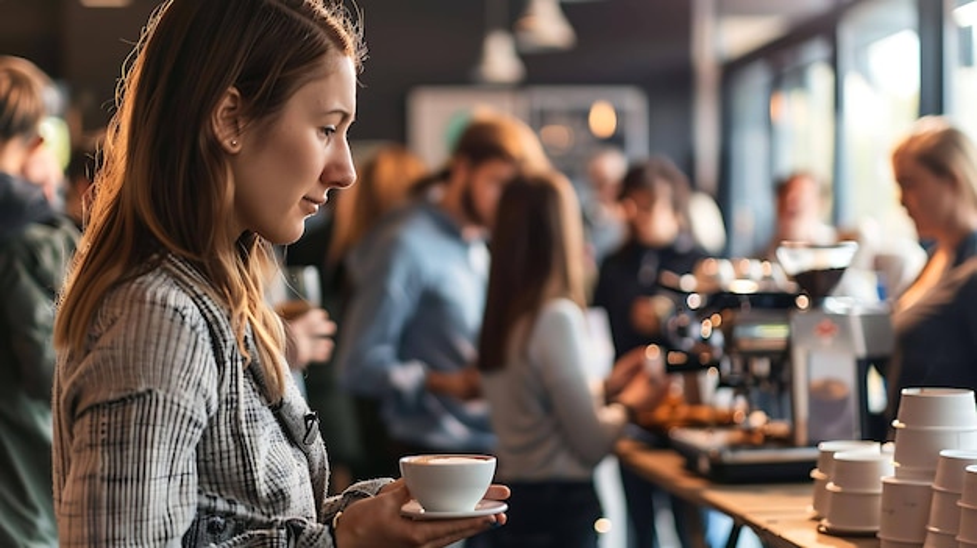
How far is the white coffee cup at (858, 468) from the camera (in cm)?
251.0
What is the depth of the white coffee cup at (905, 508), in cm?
228.7
